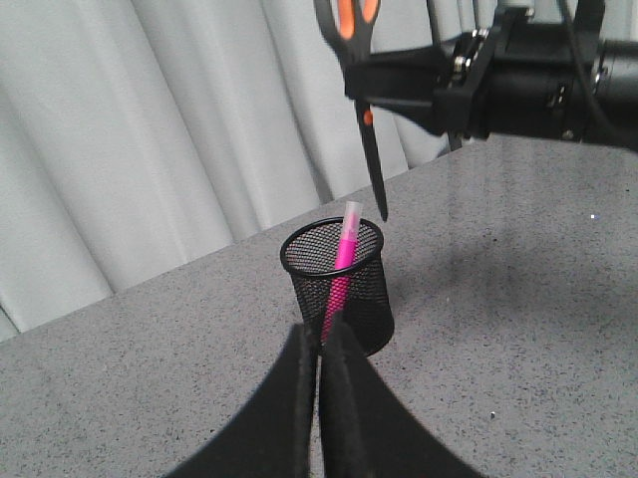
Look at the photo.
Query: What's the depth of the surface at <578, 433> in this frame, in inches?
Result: 12.9in
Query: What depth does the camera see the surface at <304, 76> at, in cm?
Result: 61.9cm
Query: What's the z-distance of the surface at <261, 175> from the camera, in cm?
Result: 62.4cm
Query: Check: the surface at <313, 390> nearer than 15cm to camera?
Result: yes
